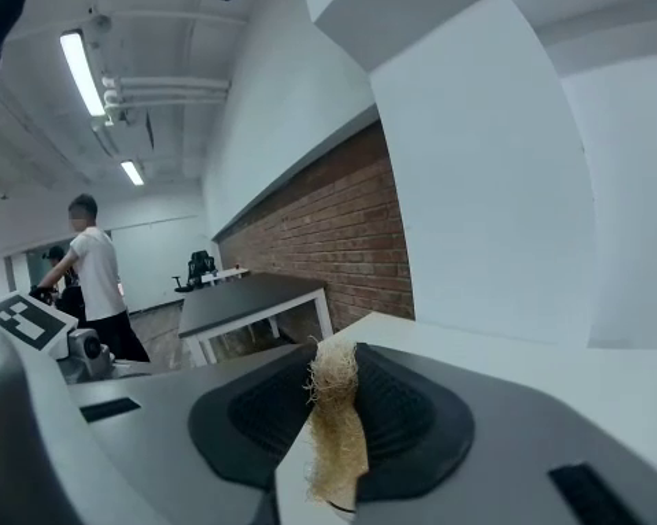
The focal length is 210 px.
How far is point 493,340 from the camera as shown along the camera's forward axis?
0.35m

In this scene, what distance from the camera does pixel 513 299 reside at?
12.47 inches

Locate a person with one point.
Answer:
(96, 276)

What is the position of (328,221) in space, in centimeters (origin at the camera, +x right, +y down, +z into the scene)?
(-0.1, -20.7, 103.0)

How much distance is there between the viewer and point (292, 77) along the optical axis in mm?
758

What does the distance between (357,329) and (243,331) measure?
2.22 meters

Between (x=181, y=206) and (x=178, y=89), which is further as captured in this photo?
(x=181, y=206)

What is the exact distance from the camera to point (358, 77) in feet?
1.65

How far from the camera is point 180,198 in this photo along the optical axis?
4.23m

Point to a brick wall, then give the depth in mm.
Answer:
(336, 232), 1002 mm

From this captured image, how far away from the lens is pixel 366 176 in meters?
0.76

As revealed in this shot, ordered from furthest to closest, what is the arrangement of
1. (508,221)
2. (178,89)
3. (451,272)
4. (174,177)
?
(174,177)
(178,89)
(451,272)
(508,221)

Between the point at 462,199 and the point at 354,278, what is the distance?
0.67 metres

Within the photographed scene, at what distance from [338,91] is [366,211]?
470mm

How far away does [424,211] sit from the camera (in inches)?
17.10

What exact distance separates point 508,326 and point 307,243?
3.498ft

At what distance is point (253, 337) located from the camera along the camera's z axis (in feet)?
7.11

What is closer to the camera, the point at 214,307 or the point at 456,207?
the point at 456,207

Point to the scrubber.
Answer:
(336, 429)

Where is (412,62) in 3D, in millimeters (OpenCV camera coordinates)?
(188, -452, 325)
